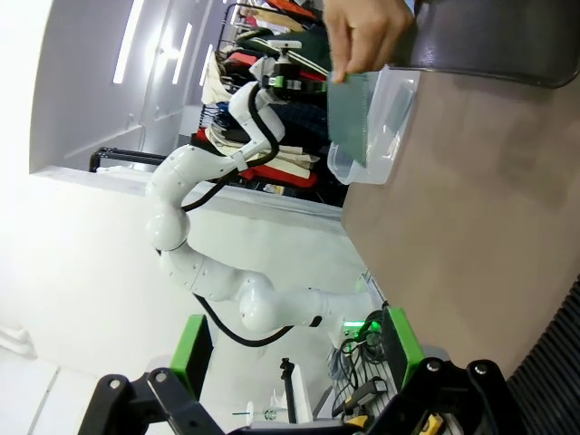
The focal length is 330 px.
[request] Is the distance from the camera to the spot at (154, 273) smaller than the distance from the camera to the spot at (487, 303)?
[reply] nope
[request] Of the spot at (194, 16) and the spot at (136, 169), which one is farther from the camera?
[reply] spot at (194, 16)
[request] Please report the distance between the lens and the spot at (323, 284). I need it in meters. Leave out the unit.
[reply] 2.11
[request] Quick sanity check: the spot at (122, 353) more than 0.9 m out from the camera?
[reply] yep
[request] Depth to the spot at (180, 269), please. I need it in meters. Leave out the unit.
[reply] 0.82
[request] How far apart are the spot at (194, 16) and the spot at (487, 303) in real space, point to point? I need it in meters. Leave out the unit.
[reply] 5.47
